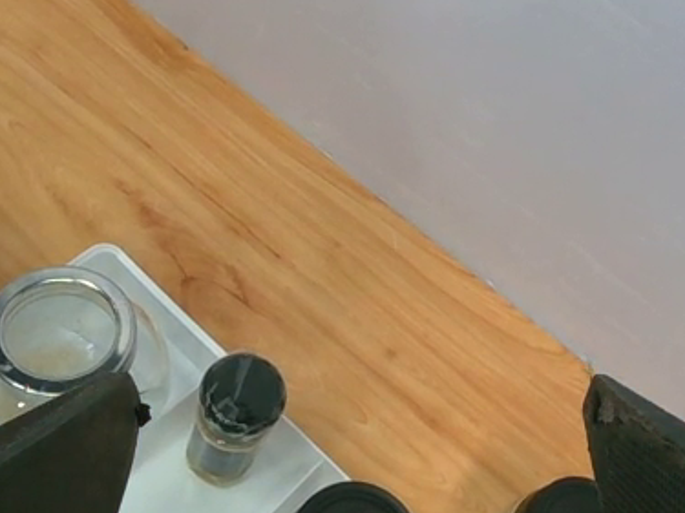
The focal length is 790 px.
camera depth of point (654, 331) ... 51 centimeters.
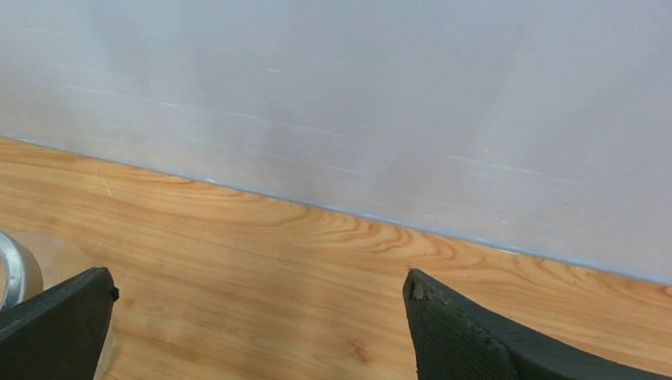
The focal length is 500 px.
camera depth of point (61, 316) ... 11 centimeters.
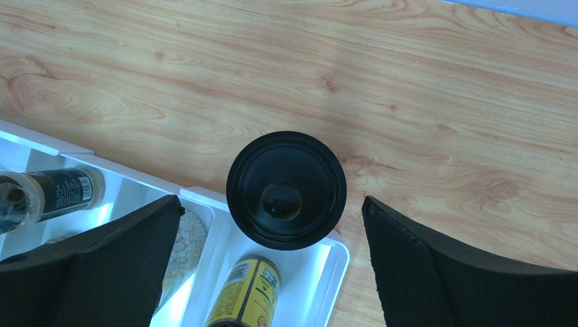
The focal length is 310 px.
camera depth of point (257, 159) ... 16 centimeters.
